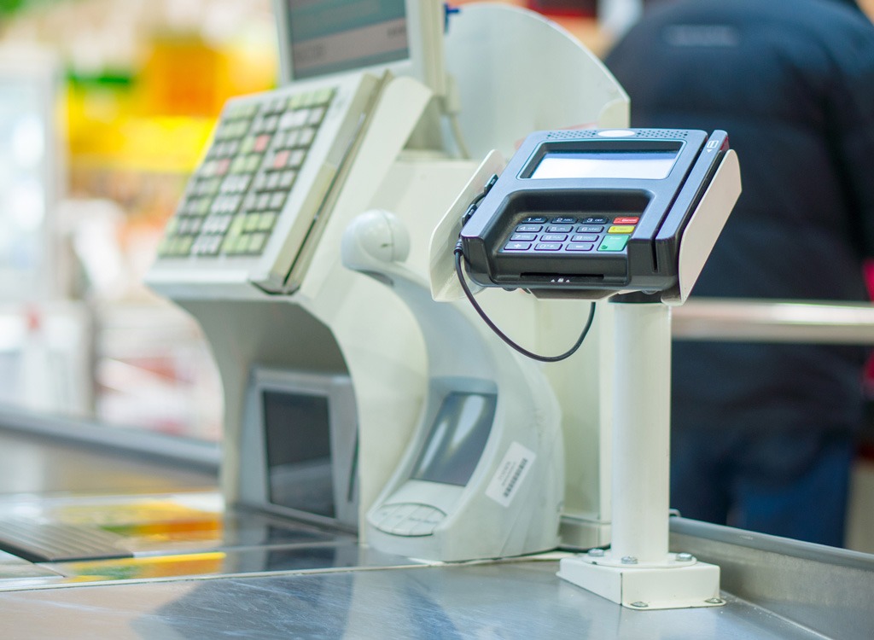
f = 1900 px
- What's the span of the card payment terminal at (591, 211) along its longest direction? A rough figure will do.
- End to end, the card payment terminal at (591, 211) spans about 0.2 metres.
- So which is further, the cash register keyboard at (246, 175) or the card payment terminal at (591, 211)?
- Comparing the card payment terminal at (591, 211) and the cash register keyboard at (246, 175), the more distant object is the cash register keyboard.
- Which would measure longer end to end, the white cylindrical stand at (643, 479) or the barcode sticker label at (510, 474)?
- Of the two objects, the white cylindrical stand at (643, 479) and the barcode sticker label at (510, 474), the larger is the white cylindrical stand.
